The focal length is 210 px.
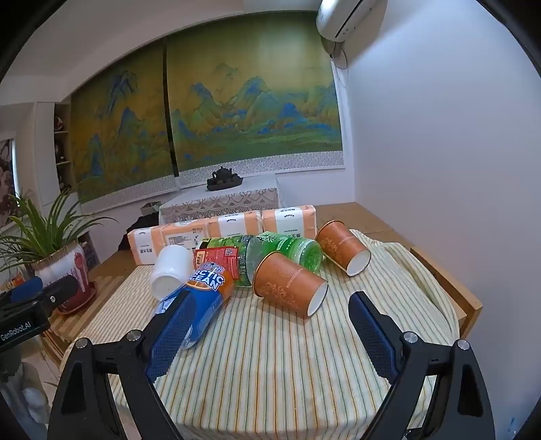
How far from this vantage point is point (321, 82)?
1.387 m

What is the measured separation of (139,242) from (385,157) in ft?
4.416

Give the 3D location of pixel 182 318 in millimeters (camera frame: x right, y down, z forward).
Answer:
(-41, 39, 86)

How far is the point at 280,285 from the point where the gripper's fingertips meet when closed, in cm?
13.1

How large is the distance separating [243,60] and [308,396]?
6.600 feet

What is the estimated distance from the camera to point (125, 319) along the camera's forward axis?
27.1 cm

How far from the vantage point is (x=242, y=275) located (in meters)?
0.298

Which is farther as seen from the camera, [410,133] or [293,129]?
[293,129]

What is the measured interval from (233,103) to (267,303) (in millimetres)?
1686

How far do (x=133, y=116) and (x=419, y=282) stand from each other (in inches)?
89.02

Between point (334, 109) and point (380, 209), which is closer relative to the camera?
point (380, 209)

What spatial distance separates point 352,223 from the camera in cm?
135.1

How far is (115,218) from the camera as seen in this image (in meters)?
1.779

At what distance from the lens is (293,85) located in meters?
1.401

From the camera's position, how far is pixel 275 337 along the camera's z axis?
0.774ft

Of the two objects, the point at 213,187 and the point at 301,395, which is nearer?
the point at 301,395

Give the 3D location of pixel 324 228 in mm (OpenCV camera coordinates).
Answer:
(91, -11, 351)

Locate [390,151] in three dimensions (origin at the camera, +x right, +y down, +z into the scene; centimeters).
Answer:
(72.6, -50.7, 104.7)

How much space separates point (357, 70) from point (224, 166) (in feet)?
4.428

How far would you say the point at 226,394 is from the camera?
0.164 meters

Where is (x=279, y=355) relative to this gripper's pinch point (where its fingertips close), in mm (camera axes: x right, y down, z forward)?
(8, 100, 79)

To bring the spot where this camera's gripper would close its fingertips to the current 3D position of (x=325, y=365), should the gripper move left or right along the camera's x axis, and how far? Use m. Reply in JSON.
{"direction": "right", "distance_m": 0.056}

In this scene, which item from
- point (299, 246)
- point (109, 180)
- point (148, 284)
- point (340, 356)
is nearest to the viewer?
point (340, 356)

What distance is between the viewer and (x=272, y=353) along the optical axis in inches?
8.37

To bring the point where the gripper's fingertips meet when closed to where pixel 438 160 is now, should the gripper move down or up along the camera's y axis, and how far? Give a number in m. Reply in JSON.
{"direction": "up", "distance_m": 0.365}

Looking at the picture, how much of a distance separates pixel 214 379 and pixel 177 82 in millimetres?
2044

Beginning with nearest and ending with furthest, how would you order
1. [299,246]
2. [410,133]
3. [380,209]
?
1. [299,246]
2. [410,133]
3. [380,209]
